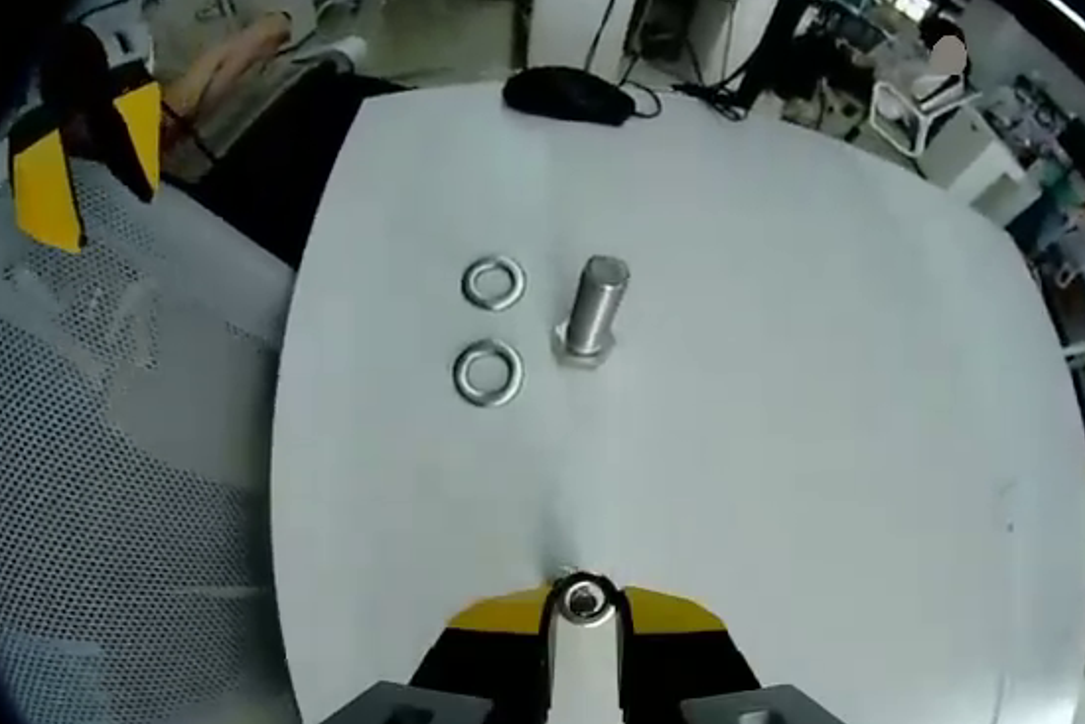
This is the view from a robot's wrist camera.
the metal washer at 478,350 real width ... 3.5 centimeters
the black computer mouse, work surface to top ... 3.4 centimeters
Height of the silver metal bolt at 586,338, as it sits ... 6.8 centimeters
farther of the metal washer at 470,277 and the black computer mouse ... the black computer mouse
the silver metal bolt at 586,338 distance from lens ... 19.3 centimeters
